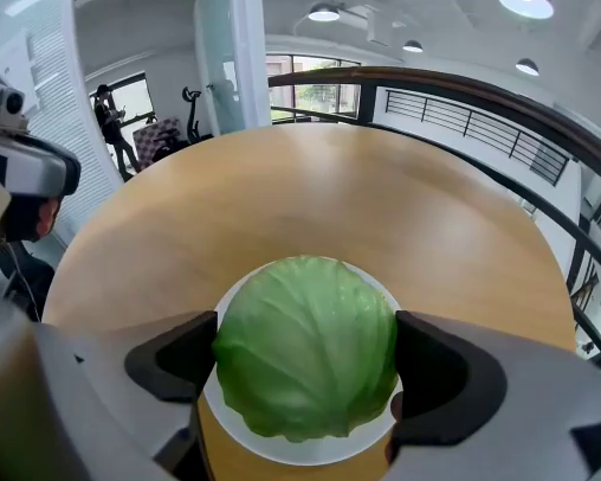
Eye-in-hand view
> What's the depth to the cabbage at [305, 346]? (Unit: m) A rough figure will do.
About 0.06 metres.
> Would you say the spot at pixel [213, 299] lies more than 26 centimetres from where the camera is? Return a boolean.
False
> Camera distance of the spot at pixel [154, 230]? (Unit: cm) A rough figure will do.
Roughly 23 centimetres.
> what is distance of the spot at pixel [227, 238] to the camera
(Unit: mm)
Somewhere near 212 millimetres.
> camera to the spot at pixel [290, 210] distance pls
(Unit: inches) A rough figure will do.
It's 10 inches away.
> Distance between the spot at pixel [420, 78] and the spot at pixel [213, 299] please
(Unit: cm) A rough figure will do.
It comes to 75 centimetres.
